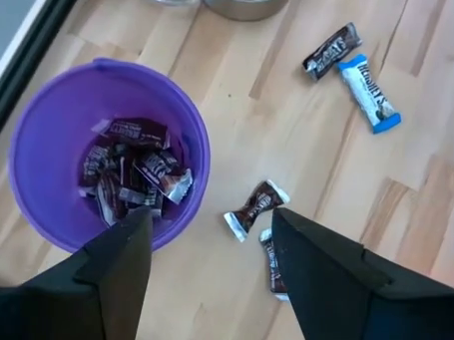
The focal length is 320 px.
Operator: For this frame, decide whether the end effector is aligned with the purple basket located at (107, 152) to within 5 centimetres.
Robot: Nope.
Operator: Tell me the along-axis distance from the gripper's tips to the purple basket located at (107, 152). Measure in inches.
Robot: 8 inches.
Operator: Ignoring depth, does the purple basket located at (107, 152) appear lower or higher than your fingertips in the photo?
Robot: Higher.
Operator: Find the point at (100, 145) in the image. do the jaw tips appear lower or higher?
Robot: Lower.
